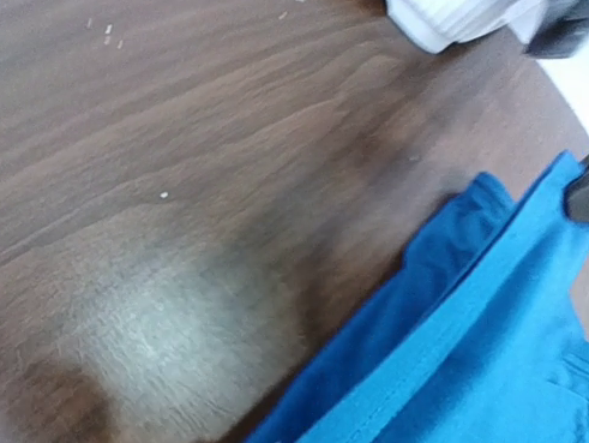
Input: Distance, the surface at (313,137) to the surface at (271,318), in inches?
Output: 4 inches
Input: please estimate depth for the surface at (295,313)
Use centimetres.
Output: 17 centimetres
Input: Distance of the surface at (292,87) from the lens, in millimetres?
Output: 215 millimetres
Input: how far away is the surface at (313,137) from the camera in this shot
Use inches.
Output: 8 inches
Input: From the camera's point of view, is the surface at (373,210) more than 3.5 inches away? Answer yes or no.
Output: yes
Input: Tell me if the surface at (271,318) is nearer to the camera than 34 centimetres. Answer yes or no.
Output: yes
